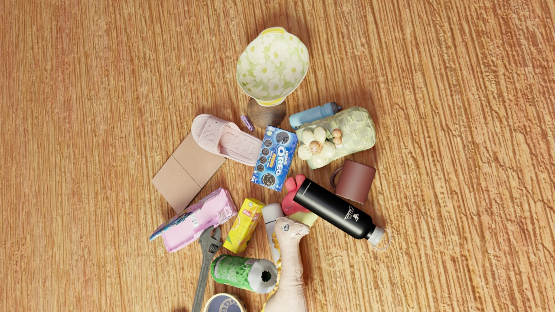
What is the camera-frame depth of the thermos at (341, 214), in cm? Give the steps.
Edge pixels: (298, 188), (382, 238)
Physical size across the line of sight ≈ 21.9 cm
Size in pixels = √((382 − 298)² + (238 − 188)²) = 98 px
Focal length ≈ 400 px
Distance from the camera = focal length × physical size ÷ size in pixels = 400 × 21.9 ÷ 98 = 89.4 cm
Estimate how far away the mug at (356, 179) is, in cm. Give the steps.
Edge pixels: (331, 174), (370, 187)
Physical size across the line of sight ≈ 9.4 cm
Size in pixels = √((370 − 331)² + (187 − 174)²) = 41 px
Distance from the camera = focal length × physical size ÷ size in pixels = 400 × 9.4 ÷ 41 = 91.7 cm
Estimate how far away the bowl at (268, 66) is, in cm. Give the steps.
Edge pixels: (298, 38), (244, 92)
Physical size across the line of sight ≈ 19.4 cm
Size in pixels = √((298 − 244)² + (92 − 38)²) = 76 px
Distance from the camera = focal length × physical size ÷ size in pixels = 400 × 19.4 ÷ 76 = 102.1 cm
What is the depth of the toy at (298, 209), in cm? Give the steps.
Edge pixels: (295, 175), (311, 226)
Physical size across the line of sight ≈ 12.8 cm
Size in pixels = √((311 − 295)² + (226 − 175)²) = 53 px
Distance from the camera = focal length × physical size ÷ size in pixels = 400 × 12.8 ÷ 53 = 96.6 cm
